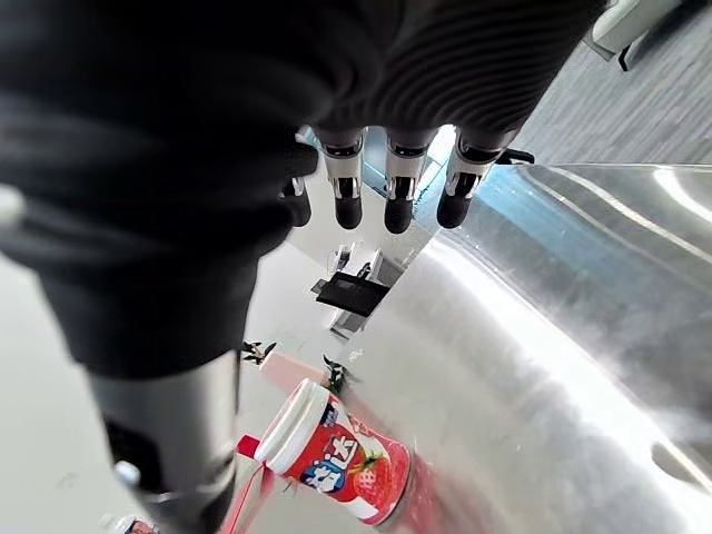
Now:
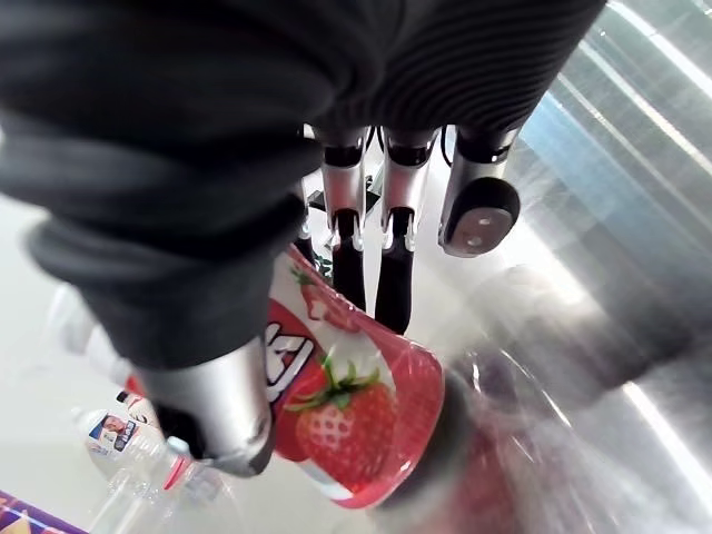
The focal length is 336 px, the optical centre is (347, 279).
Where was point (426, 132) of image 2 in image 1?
on the gripper
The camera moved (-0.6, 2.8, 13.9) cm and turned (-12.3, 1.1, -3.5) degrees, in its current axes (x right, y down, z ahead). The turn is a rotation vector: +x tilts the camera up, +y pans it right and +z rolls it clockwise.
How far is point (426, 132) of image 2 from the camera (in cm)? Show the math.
Same point in image 1: it moves with the camera, so can't triangulate
Depth ≈ 11.0 cm
